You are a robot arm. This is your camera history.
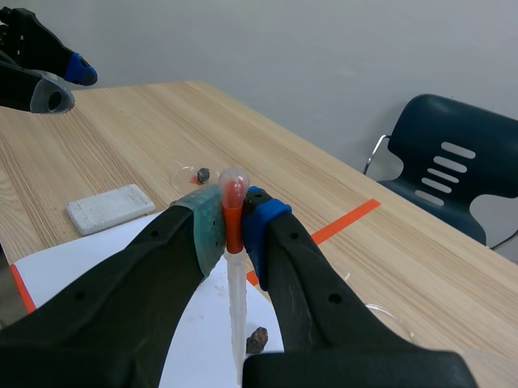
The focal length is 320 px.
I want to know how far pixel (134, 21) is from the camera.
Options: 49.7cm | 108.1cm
108.1cm
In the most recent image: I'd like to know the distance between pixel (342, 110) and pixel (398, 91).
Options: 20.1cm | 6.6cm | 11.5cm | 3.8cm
20.1cm
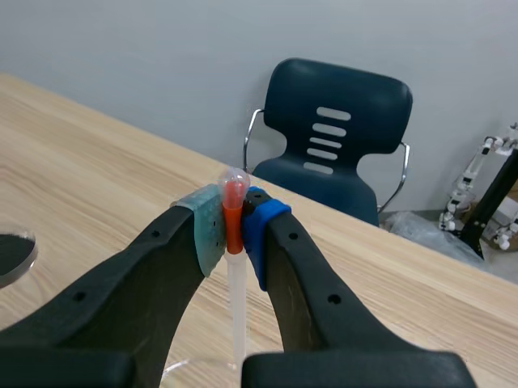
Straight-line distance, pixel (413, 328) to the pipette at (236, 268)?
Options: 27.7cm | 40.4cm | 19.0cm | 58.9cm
27.7cm
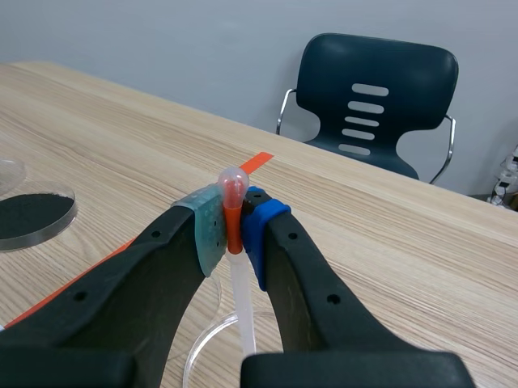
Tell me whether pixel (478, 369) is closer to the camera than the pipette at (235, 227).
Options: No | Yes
No
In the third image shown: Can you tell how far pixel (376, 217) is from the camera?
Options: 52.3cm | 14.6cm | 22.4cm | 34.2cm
34.2cm
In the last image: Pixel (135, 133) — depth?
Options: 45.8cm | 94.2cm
45.8cm
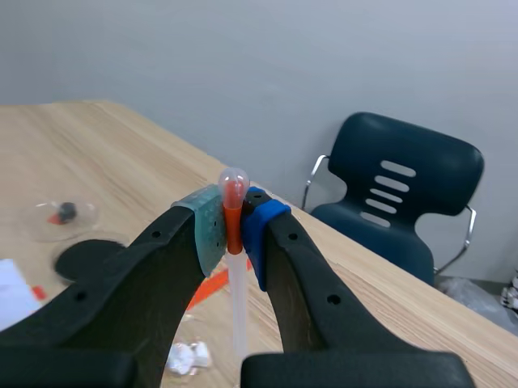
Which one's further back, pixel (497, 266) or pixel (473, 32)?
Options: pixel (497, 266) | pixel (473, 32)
pixel (497, 266)
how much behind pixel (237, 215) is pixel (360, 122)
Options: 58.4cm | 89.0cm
89.0cm
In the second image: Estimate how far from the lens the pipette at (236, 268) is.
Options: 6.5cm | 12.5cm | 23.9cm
12.5cm
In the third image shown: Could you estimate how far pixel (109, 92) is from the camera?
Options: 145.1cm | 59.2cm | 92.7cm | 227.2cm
59.2cm
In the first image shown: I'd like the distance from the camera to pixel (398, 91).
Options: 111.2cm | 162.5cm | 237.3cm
111.2cm
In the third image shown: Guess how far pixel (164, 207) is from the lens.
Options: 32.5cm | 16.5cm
32.5cm
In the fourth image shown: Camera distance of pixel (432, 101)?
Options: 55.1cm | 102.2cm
102.2cm
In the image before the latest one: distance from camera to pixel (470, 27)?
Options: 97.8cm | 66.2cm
97.8cm
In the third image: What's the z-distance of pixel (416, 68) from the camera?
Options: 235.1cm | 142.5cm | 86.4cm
86.4cm
